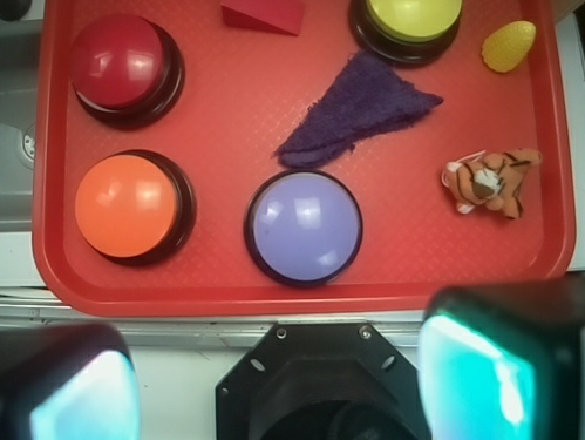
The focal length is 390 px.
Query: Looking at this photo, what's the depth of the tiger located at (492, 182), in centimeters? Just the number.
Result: 26.5
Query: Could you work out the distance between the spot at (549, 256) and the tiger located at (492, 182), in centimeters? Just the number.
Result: 8.4
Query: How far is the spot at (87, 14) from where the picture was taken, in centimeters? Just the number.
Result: 29.6
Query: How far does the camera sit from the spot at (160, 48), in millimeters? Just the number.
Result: 273
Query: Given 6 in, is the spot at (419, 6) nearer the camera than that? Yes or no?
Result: No.
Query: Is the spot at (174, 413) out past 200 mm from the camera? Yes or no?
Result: Yes.
